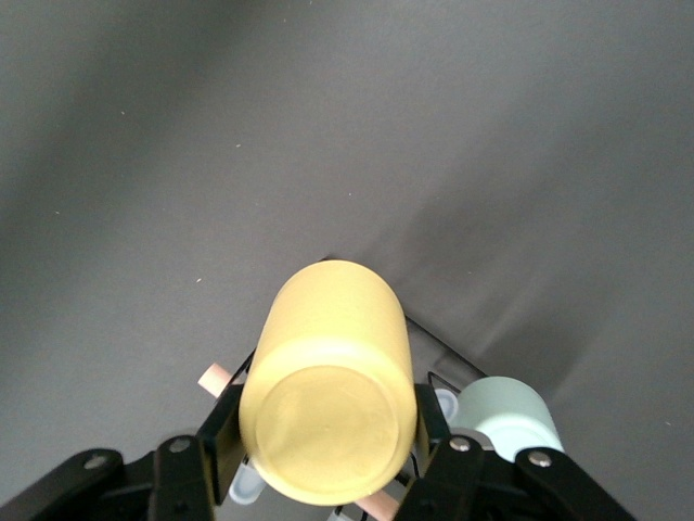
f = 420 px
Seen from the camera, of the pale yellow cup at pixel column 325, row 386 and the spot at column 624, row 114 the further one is the spot at column 624, row 114.
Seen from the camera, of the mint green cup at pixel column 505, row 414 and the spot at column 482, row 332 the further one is the spot at column 482, row 332.
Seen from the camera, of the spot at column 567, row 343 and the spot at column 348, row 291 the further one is the spot at column 567, row 343.
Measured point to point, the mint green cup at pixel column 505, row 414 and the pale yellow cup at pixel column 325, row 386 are 17 cm apart.
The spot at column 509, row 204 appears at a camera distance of 38 cm.
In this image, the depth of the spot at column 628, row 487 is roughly 40 cm.
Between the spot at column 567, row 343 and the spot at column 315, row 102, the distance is 32 cm.
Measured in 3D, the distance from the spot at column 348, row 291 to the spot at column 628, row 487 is 41 cm.
